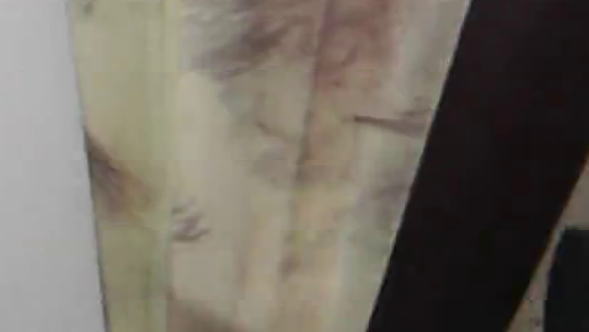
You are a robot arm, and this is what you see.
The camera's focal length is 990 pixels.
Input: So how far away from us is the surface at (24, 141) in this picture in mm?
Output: ~185 mm
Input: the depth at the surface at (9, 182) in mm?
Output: ~190 mm
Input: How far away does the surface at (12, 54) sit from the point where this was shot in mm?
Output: ~182 mm
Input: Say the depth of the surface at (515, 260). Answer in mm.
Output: ~136 mm
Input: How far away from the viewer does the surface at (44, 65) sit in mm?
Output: ~178 mm
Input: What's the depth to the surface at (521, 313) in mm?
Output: ~140 mm
